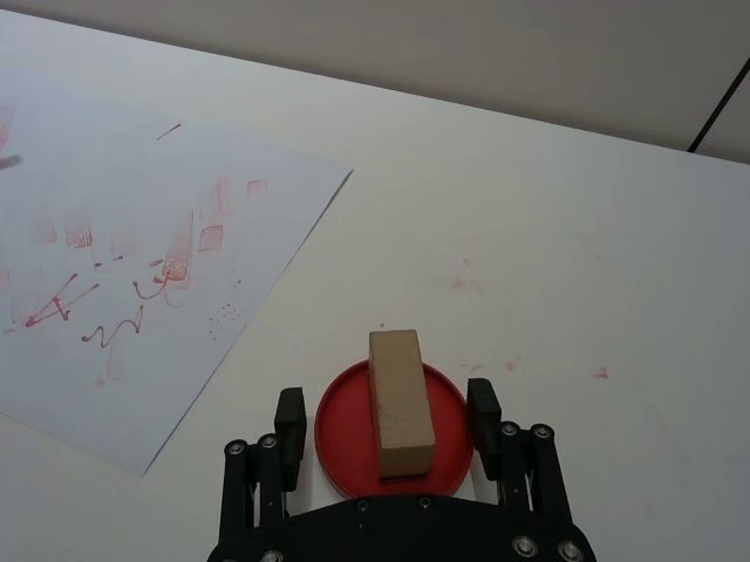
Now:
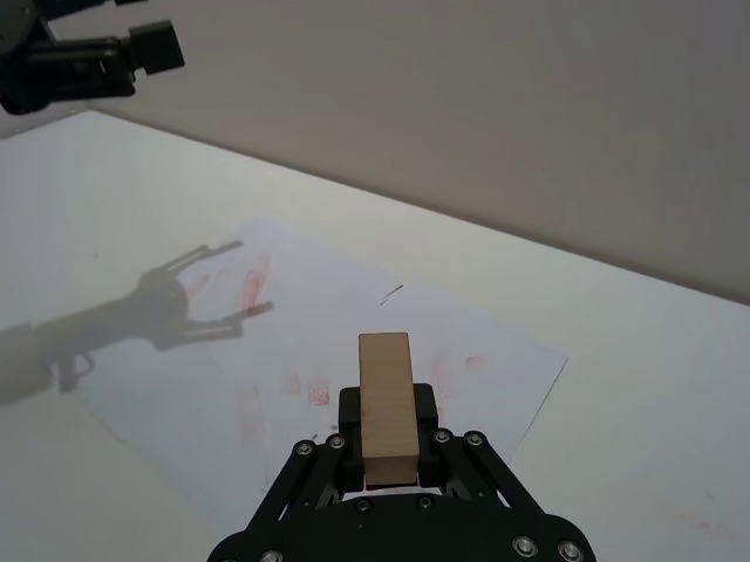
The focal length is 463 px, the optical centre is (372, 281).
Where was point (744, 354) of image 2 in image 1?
[506, 148]
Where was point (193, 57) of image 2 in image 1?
out of view
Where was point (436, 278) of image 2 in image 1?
[218, 113]
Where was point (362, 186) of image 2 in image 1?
[135, 31]
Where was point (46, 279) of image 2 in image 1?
out of view
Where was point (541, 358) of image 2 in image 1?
[325, 174]
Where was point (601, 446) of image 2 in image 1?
[377, 239]
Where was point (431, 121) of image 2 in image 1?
out of view
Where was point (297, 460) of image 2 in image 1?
on the gripper
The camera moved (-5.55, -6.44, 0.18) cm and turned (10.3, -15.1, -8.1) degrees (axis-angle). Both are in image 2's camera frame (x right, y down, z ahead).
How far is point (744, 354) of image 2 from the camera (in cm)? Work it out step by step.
In image 1: (506, 148)
Lens distortion: small
Corrected for the turn = (506, 148) rotated by (-10.3, 15.1, 8.1) degrees = (659, 255)
Disparity in y = 255 - 354 = -99 px
Pixels from centre = 255 - 281 = -26 px
Depth = (focal length * move down - pixels from centre * move ahead) / disparity = (463 * (-6.44) - (-26) * 0.18) / (-99) = (-2981.72 - (-4.68)) / (-99) = -2977.04 / (-99) = 30.1 cm
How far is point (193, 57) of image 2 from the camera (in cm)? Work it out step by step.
In image 1: out of view, so can't triangulate
Depth by eye ≈ 50.1 cm
